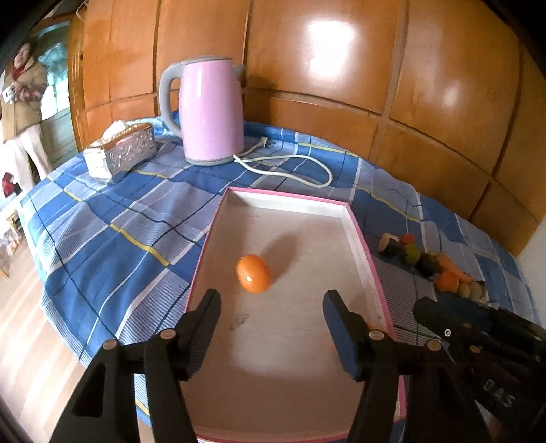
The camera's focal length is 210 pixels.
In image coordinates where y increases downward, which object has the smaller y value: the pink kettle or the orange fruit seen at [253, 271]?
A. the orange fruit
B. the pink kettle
B. the pink kettle

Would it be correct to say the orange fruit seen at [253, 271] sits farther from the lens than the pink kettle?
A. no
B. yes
A. no

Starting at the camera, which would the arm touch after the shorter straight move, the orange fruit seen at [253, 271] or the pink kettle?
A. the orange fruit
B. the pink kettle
A. the orange fruit

